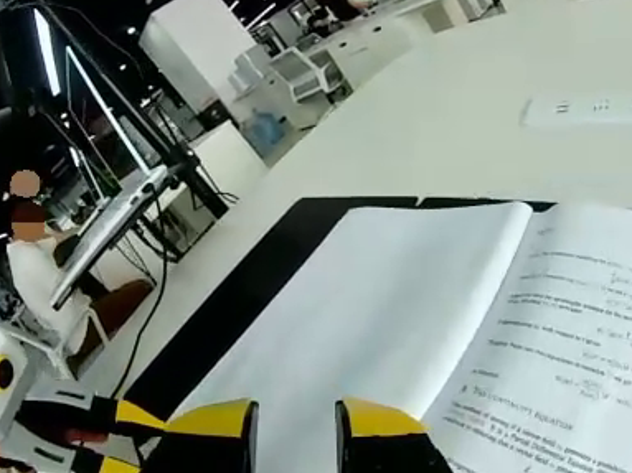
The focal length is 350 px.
Input: Give the depth of the blank page seen at (375,297) relative to the camera. Spell it out.
Output: two hundred twenty-two millimetres
Input: How far away from the viewer does point (352,267) sit? Spell it out.
Output: two hundred sixty-three millimetres
Input: Guess how far point (527,318) is from the lens. Spell it out.
Output: one hundred thirty-nine millimetres
Input: how far away is point (291,454) from the camera in this shot
Spell it out.
Output: one hundred fifty-nine millimetres
Input: Camera-wise, point (431,175) or point (225,70), which is closer?
Output: point (431,175)
Input: From this vantage point, how far off is point (451,254)? Spell it out.
Output: two hundred seven millimetres
Input: what is distance of point (540,220) to the camera
Spell it out.
Output: one hundred seventy-six millimetres
Input: How much distance lies between point (352,267) and the blank page seen at (375,297), point to point? Spell it out.
Output: forty-five millimetres
